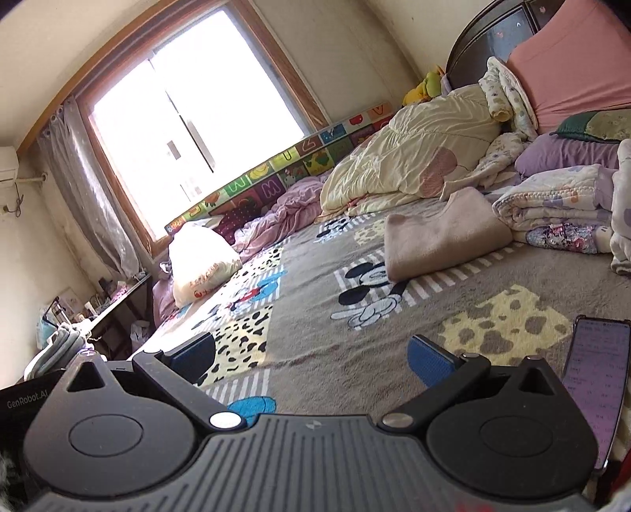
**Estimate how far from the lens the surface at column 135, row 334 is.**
That's 1.77 meters.

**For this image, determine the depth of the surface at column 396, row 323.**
Its depth is about 0.42 meters.

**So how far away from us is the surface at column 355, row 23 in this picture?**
1.46 meters.

